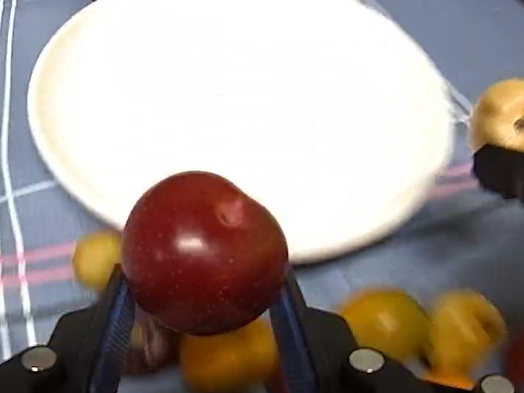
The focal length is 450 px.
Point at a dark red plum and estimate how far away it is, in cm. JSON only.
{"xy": [205, 252], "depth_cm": 9.5}
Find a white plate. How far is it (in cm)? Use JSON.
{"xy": [201, 84], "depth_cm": 29.1}
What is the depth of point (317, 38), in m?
0.32
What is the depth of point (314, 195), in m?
0.23
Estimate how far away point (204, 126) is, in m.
0.27
